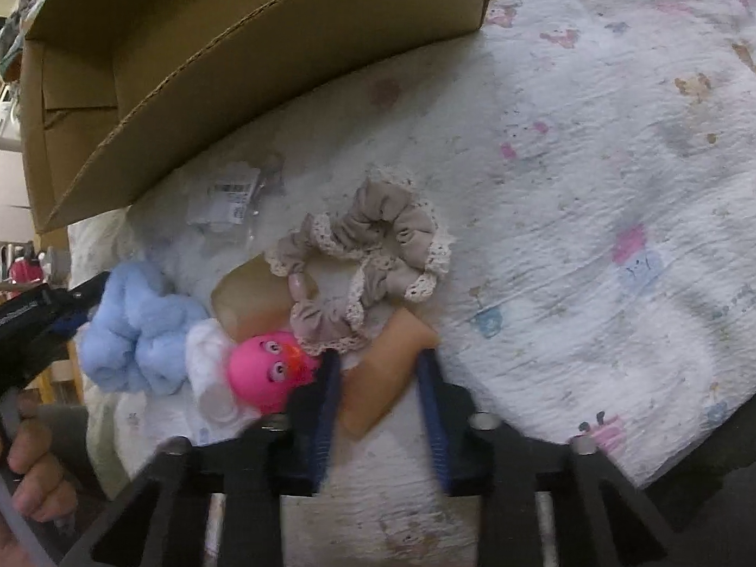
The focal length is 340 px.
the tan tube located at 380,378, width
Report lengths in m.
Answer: About 0.019 m.
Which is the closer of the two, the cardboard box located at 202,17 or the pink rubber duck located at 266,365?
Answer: The pink rubber duck.
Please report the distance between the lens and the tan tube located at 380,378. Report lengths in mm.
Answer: About 116 mm.
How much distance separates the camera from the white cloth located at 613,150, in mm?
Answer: About 94 mm.
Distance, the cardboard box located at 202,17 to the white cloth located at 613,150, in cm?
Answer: About 26.3 cm.
